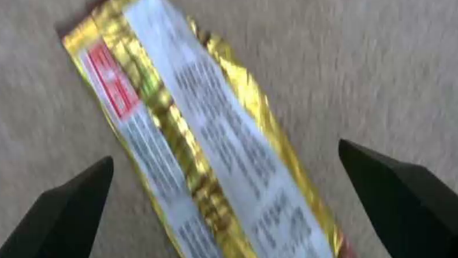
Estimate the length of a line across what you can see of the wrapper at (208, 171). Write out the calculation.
Physical size ≈ 7.5 cm
Edges: (152, 203), (282, 130)
Size in pixels = √((282 - 152)² + (203 - 130)²) = 149 px
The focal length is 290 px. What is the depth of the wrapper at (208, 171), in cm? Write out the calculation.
Distance from the camera = focal length × physical size / size in pixels = 290 × 7.5 / 149 = 14.6 cm
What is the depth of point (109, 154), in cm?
14.3
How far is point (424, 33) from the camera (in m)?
0.184
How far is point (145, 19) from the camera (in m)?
0.152
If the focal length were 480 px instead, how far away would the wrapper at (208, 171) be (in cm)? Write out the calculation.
Distance from the camera = focal length × physical size / size in pixels = 480 × 7.5 / 149 = 24.2 cm
